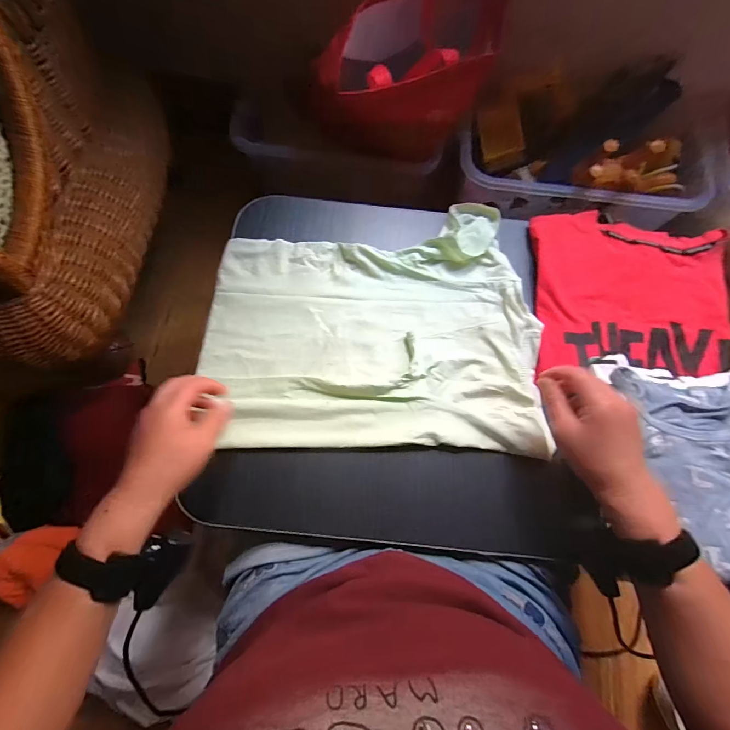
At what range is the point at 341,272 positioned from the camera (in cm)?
54.9

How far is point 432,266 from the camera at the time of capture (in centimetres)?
55.7

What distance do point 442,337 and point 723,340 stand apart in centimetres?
38.6

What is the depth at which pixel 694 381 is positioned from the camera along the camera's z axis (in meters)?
0.479

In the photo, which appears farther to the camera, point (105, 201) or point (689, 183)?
point (689, 183)

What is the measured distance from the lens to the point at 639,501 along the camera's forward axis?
0.344m

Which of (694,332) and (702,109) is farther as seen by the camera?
(702,109)

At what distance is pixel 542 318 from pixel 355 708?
0.484 metres

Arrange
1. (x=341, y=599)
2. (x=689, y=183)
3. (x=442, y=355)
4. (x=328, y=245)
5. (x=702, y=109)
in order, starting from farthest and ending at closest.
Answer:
1. (x=702, y=109)
2. (x=689, y=183)
3. (x=328, y=245)
4. (x=442, y=355)
5. (x=341, y=599)

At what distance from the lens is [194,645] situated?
578mm

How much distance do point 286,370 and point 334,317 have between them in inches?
3.94

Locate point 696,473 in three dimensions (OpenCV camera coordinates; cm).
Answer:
(37.1, 12.1, 41.6)

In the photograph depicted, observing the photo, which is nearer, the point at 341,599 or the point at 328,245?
the point at 341,599

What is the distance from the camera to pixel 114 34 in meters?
0.682

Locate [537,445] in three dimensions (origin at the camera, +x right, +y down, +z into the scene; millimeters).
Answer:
(214, 100, 463)

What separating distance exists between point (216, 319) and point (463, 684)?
0.470 m

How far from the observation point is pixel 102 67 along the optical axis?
0.703 metres

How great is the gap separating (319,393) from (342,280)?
6.83 inches

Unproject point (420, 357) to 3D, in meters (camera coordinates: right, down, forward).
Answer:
(0.075, -0.011, 0.502)

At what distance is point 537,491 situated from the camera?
484mm

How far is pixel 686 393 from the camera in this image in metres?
0.450

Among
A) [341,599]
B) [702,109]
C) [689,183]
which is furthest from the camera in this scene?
[702,109]

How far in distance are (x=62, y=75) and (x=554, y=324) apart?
2.713 feet
